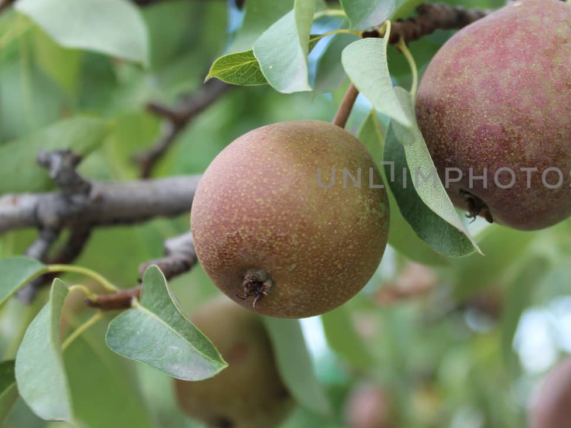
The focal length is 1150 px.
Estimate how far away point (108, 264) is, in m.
0.51
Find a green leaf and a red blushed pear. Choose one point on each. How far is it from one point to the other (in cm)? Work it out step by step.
Green leaf: at (422, 190), depth ≈ 30.9 cm
Red blushed pear: at (524, 113), depth ≈ 33.2 cm
Gap across the image ≈ 3.6 cm
Depth gap = 33.2 - 30.9 = 2.3 cm
Distance = sqrt(gap across the image^2 + depth gap^2) = sqrt(3.6^2 + 2.3^2) = 4.3 cm
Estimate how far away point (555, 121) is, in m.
0.33
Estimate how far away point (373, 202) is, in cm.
33.7
